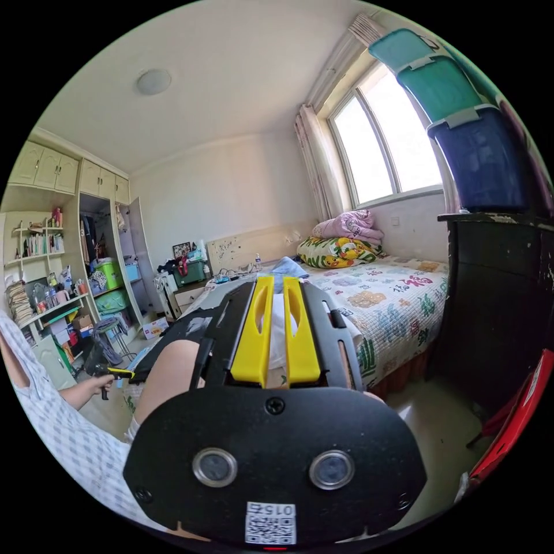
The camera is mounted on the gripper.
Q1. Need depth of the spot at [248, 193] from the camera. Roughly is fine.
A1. 383 cm

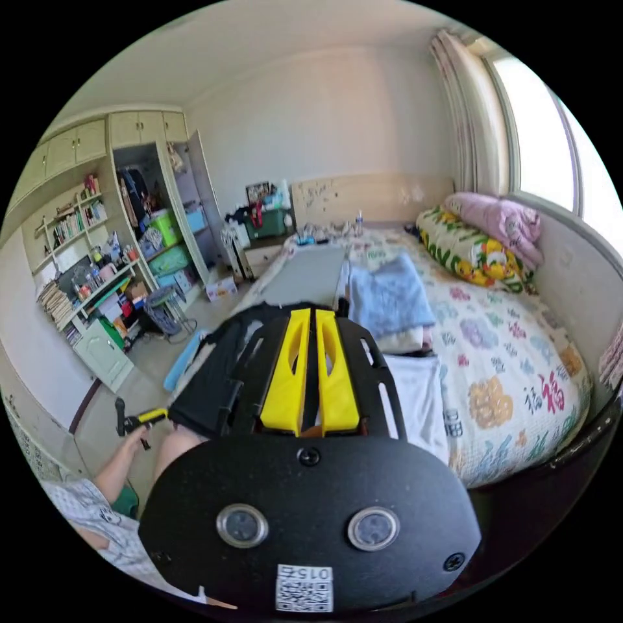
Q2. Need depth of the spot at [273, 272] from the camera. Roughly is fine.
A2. 200 cm

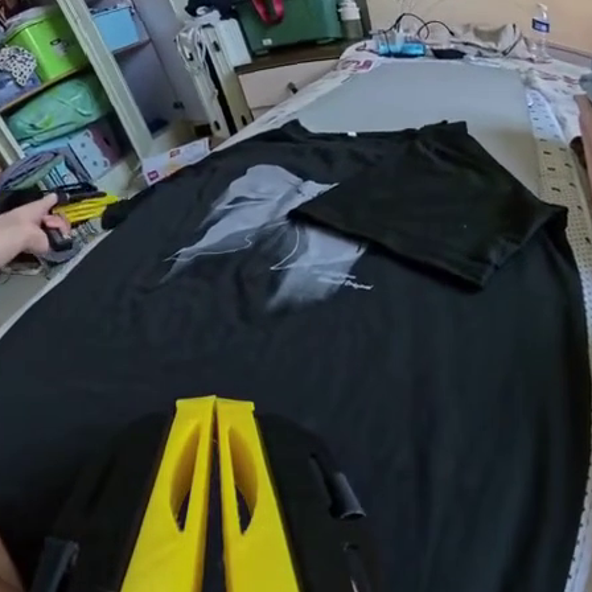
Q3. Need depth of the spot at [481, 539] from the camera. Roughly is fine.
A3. 22 cm

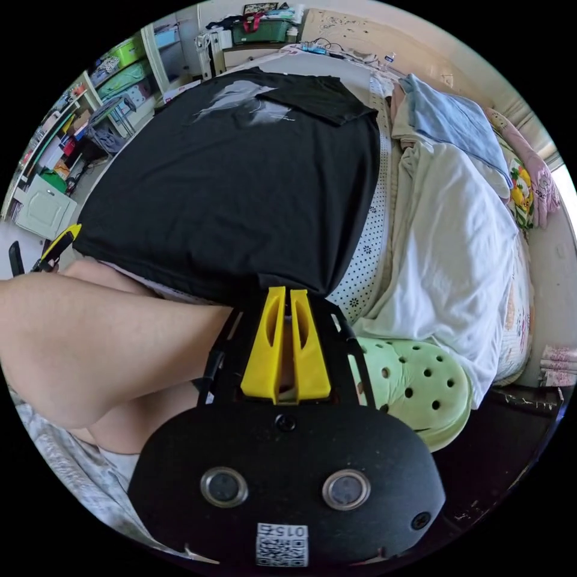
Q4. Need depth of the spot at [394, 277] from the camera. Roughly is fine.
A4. 27 cm

